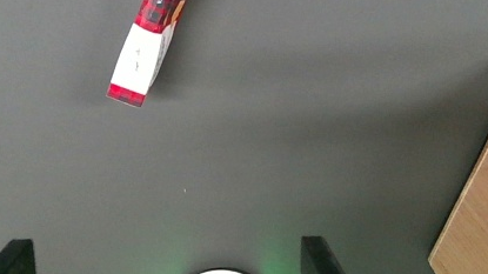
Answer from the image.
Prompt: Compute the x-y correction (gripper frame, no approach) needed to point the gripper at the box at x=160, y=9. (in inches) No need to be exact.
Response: Go 1 inch left and 3 inches up.

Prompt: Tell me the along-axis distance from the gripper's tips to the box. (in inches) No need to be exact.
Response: I'd say 13 inches.

